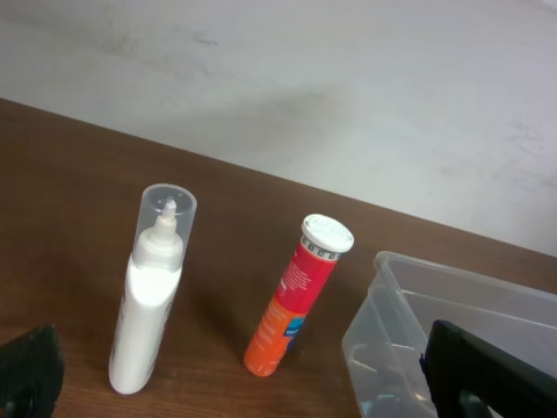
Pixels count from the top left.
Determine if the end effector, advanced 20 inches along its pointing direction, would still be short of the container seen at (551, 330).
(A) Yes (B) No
B
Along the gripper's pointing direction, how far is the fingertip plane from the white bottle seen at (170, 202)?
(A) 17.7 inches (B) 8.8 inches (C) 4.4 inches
C
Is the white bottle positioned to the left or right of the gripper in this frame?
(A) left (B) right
A
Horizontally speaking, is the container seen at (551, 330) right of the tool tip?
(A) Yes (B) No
A
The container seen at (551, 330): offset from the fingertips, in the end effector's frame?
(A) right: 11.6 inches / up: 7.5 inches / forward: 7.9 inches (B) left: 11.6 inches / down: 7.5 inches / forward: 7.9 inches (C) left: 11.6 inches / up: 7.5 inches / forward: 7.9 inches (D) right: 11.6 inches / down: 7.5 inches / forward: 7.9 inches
D
